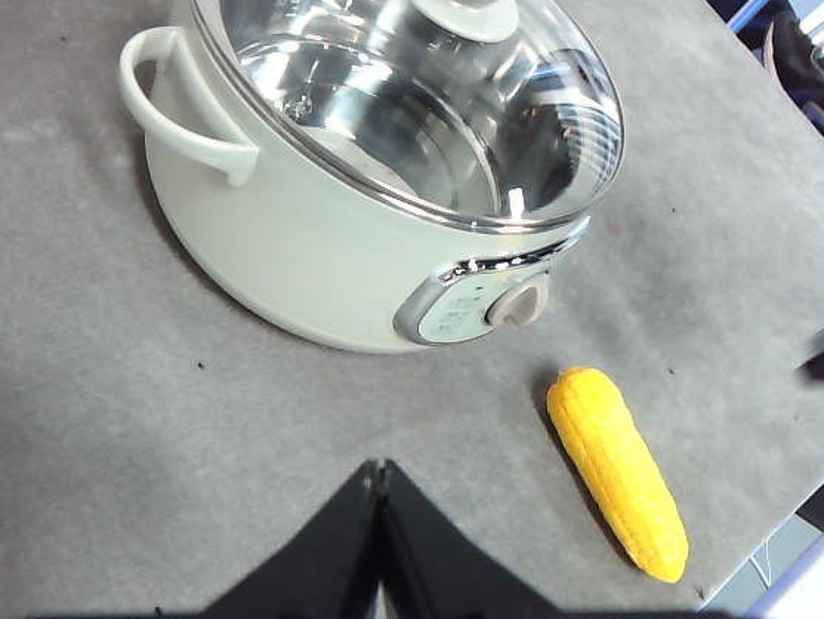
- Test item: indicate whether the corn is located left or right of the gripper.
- right
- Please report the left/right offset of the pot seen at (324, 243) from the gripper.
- left 0.024 meters
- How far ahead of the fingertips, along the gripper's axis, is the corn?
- 0.233 meters
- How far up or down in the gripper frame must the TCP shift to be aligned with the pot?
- up 0.010 meters
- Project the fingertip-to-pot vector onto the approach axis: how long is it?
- 0.183 meters
